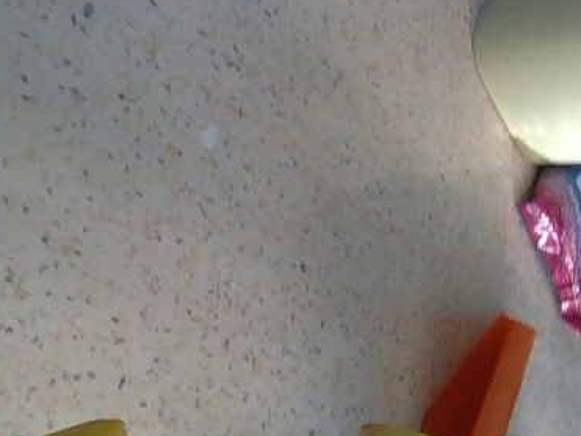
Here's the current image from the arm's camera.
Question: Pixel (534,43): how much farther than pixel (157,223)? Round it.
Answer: 14 centimeters.

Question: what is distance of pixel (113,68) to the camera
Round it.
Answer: 20 centimeters.

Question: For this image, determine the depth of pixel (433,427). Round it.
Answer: 34 centimeters.

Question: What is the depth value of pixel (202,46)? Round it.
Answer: 23 centimeters.

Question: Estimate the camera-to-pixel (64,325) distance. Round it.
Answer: 19 centimeters.

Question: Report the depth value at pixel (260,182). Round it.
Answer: 25 centimeters.

